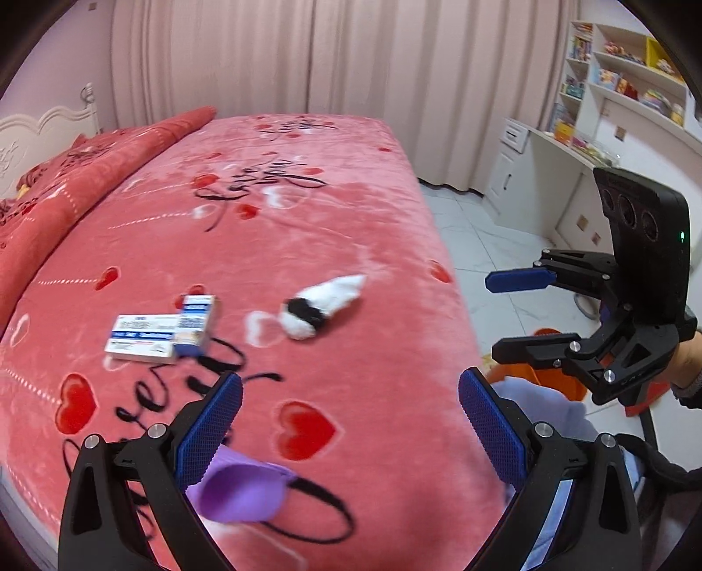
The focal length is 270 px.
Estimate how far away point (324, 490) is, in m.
0.18
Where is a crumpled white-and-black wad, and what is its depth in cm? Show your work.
Location: (322, 302)
Edges: (285, 331), (349, 275)
Size in pixels = sqrt((349 - 285)^2 + (331 - 275)^2) = 85 px
Physical size: about 9.1 cm
Distance from the camera = focal length * physical size / size in pixels = 270 * 9.1 / 85 = 28.9 cm
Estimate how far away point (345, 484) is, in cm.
18.9
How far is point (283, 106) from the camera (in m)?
1.36
